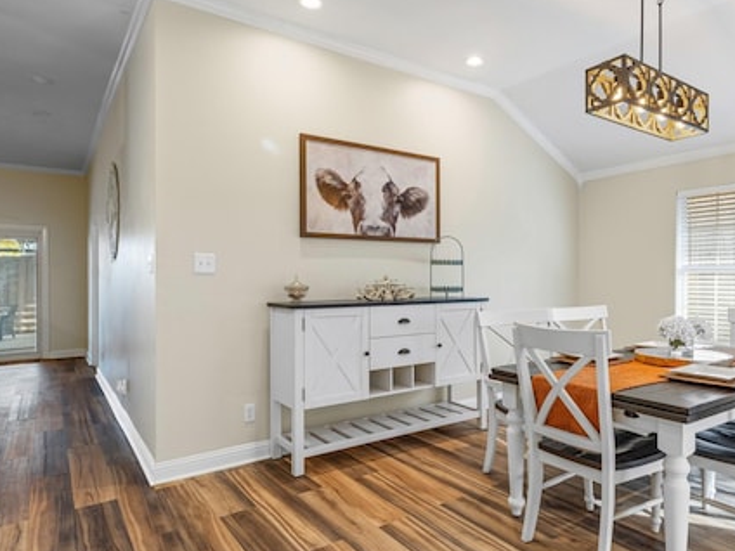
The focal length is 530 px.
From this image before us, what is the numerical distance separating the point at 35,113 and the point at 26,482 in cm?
387

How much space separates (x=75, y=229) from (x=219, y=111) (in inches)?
228

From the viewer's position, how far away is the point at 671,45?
10.8ft

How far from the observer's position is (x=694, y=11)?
9.76 ft

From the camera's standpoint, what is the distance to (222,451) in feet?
10.8

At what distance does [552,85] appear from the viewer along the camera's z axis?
13.6 feet

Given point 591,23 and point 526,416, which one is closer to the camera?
point 526,416

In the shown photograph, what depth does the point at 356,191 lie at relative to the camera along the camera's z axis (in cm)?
377

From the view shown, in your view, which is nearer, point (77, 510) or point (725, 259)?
point (77, 510)

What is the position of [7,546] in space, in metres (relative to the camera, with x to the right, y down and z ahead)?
(-1.52, 1.16, 2.42)

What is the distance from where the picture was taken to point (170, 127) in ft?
10.3

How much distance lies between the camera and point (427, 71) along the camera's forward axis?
410 centimetres

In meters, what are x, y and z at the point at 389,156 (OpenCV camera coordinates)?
(0.17, -0.88, 3.92)

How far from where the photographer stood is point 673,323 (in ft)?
8.28

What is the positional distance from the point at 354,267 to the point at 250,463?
1.44 metres

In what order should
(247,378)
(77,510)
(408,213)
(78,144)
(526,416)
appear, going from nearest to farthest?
(526,416), (77,510), (247,378), (408,213), (78,144)

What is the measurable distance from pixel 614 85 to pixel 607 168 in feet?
9.87

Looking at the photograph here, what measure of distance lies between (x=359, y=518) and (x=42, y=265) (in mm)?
7120

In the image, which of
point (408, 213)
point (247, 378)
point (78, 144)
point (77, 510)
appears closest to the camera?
point (77, 510)

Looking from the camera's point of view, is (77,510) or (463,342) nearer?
(77,510)

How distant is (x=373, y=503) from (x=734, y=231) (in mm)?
3569

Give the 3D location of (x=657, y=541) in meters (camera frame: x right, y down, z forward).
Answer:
(1.26, 1.15, 2.16)

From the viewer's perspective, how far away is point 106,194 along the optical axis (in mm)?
5252
